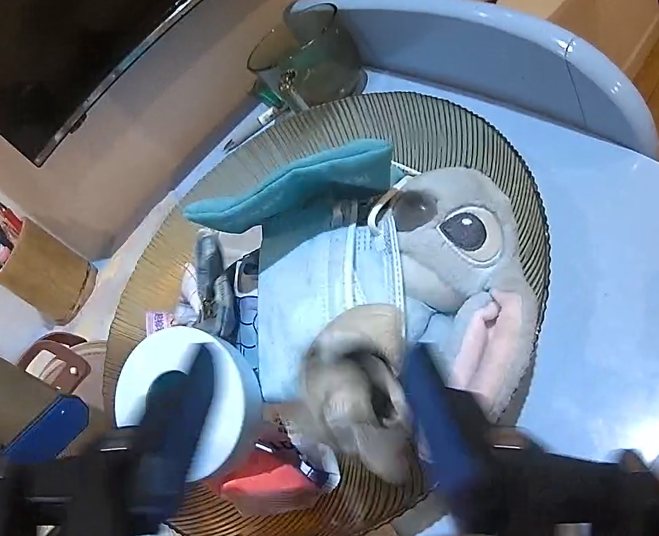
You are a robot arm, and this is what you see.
Checking the surface at (82,35) against the surface at (559,323), the farther from the camera turns out to be the surface at (82,35).
Ranking the desk seen at (657,250) and the surface at (462,65) by depth, the farther comes out as the surface at (462,65).
Of the surface at (95,32) and the surface at (629,337), the more remote from the camera is the surface at (95,32).
The estimated distance from the desk seen at (657,250) to the surface at (629,337) is 5.6 cm.
From the lens, the surface at (430,208) is about 18.7 cm away.
In this image, the depth of the surface at (351,219) is roughly 20.1 cm.
